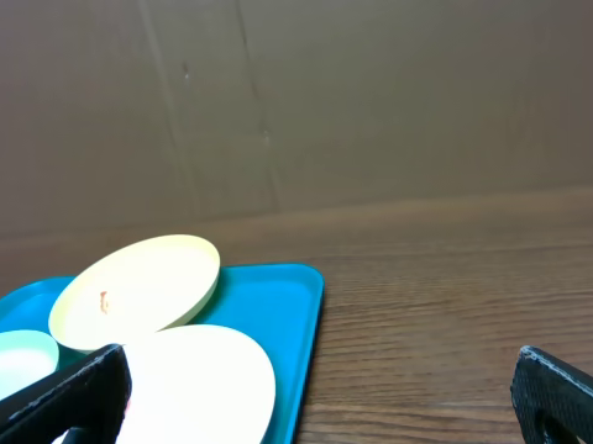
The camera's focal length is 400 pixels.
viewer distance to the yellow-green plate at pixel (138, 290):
19.0 inches
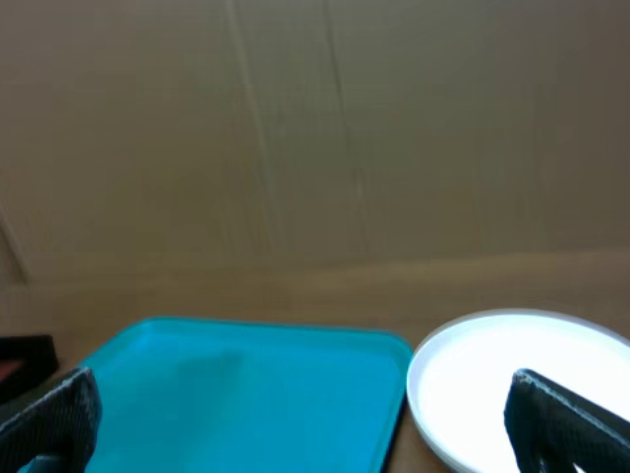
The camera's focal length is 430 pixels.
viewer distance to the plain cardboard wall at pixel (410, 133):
23.0 inches
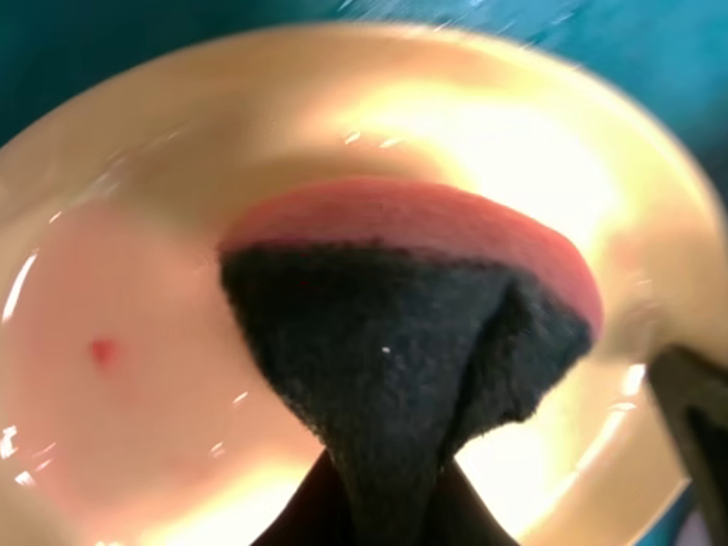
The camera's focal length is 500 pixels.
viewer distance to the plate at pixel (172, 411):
4.9 inches
